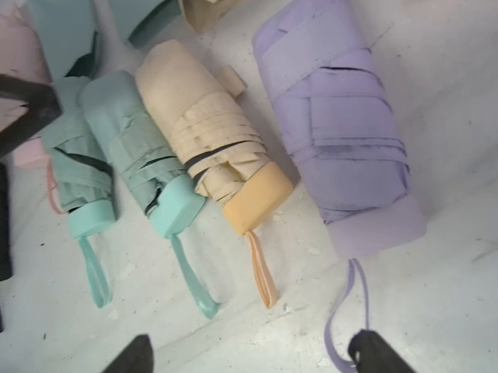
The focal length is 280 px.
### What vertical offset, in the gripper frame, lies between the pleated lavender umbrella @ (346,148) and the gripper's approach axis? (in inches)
1.3 inches up

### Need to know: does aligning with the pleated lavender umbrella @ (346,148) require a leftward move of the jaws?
no

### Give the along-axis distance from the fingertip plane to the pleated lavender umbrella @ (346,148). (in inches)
about 4.0 inches

